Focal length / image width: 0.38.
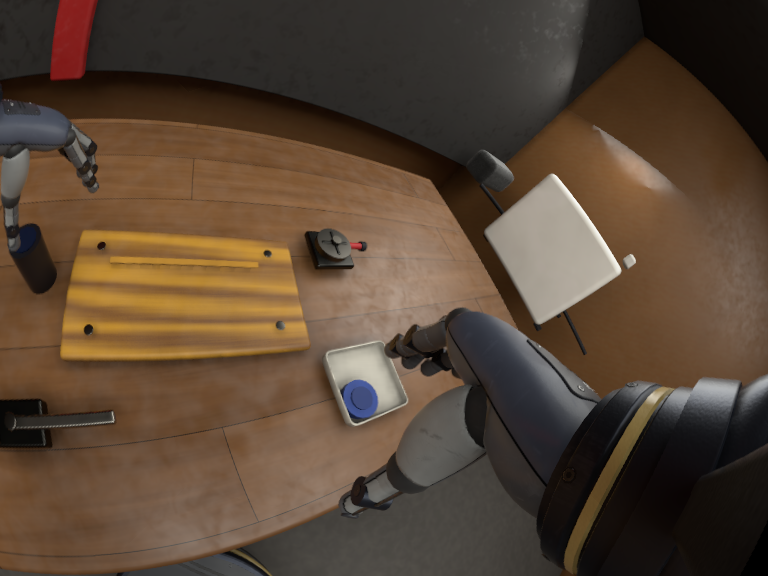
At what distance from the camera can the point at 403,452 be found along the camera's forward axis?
0.328 ft

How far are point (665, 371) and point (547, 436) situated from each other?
1.931 m

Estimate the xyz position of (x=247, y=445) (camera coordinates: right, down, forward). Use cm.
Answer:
(-18.5, 21.4, 32.4)

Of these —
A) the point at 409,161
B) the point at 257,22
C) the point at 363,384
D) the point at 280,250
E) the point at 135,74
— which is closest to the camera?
the point at 363,384

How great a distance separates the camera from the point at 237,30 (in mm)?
566

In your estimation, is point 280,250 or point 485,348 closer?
point 485,348

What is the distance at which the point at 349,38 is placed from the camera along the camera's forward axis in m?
0.748

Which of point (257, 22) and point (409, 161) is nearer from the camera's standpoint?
point (257, 22)

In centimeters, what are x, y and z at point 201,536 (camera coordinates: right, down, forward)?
(-22.7, 30.9, 21.3)

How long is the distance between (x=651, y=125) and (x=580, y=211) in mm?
1103

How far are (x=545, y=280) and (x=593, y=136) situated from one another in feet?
3.878

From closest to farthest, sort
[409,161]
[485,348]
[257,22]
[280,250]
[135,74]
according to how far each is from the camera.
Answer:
1. [485,348]
2. [280,250]
3. [257,22]
4. [135,74]
5. [409,161]

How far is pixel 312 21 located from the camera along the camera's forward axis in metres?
0.642

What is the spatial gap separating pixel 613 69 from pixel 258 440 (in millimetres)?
2452

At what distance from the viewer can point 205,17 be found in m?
0.472

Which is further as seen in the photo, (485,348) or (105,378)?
(105,378)

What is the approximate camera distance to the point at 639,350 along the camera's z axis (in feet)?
3.953

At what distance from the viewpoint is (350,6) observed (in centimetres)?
63.1

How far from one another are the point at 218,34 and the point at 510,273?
1.393 meters

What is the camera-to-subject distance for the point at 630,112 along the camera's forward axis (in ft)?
3.553

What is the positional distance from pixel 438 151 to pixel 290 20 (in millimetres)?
1063

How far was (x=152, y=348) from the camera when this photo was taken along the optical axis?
29.5 cm

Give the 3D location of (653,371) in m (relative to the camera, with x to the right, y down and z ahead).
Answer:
(1.576, 0.488, 1.125)
